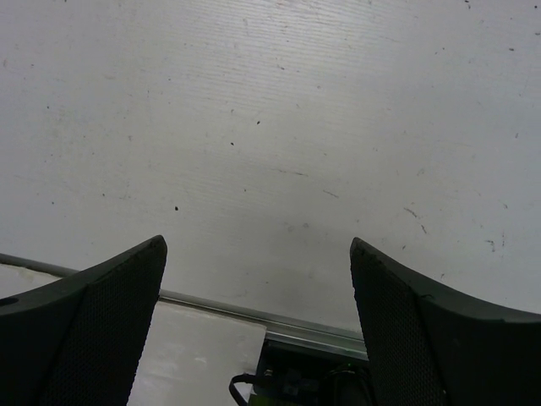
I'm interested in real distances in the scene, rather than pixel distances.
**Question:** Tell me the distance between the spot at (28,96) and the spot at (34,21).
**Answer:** 6.8 cm.

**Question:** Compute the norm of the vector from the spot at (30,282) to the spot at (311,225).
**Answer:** 32.1 cm.

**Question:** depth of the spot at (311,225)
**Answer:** 33.2 cm.

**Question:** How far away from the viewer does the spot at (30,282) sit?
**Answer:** 36.8 cm.

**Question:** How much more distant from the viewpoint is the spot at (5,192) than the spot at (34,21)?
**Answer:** 4.6 cm.

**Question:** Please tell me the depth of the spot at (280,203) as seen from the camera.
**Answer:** 32.9 cm.

